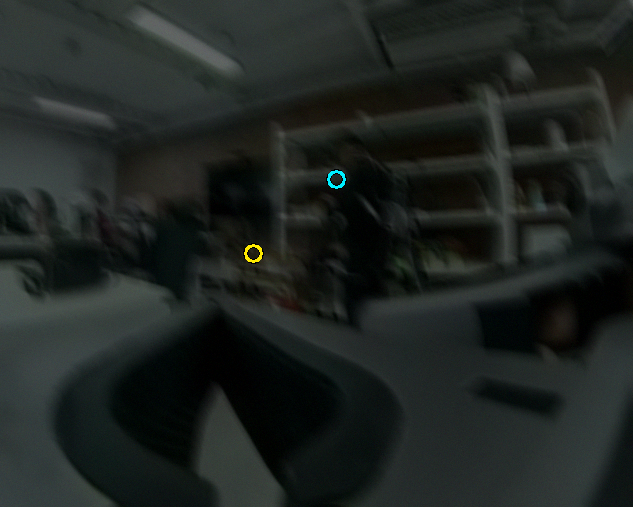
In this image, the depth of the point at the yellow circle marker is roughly 2.97 m.
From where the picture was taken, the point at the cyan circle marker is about 3.02 m away.
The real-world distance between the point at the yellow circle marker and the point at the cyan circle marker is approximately 1.15 m.
